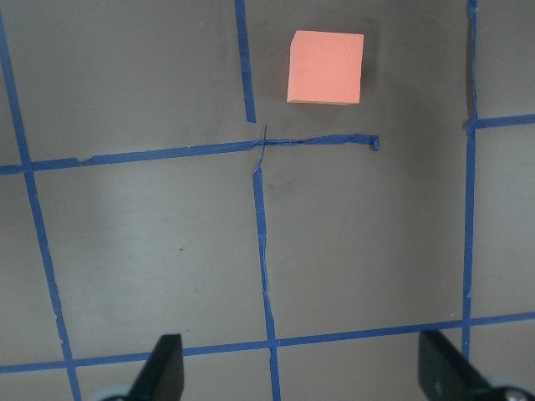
Getting the TCP in line with the orange block takes 37 mm right and 164 mm up.
Projected onto the approach axis, the distance from the fingertips to the orange block comes to 201 mm.
